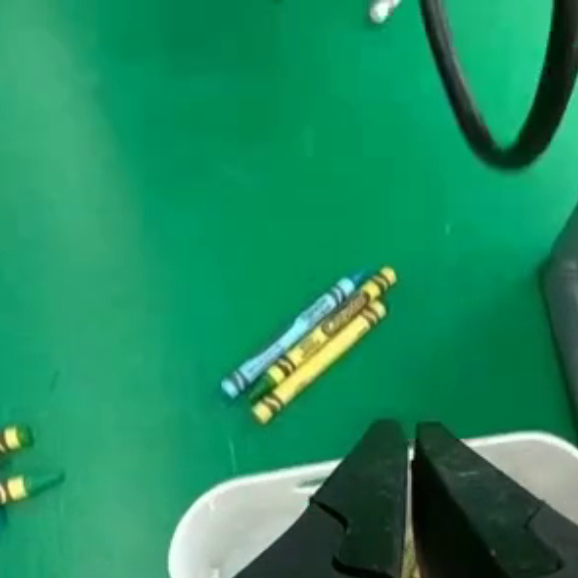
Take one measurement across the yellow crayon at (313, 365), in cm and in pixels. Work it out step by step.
True size ≈ 7.7 cm
Endpoints: (257, 416), (383, 304)
Size in the image = sqrt((383 - 257)^2 + (416 - 304)^2) = 169 px
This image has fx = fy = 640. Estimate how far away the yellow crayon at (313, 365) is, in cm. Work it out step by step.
Distance = focal length * true size / size in the image = 640 * 7.7 / 169 = 29.2 cm
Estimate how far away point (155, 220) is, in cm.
30.2
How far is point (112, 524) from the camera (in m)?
0.26
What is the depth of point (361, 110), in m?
0.34
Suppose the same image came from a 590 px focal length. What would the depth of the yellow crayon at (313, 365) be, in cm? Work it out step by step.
Distance = focal length * true size / size in the image = 590 * 7.7 / 169 = 26.9 cm
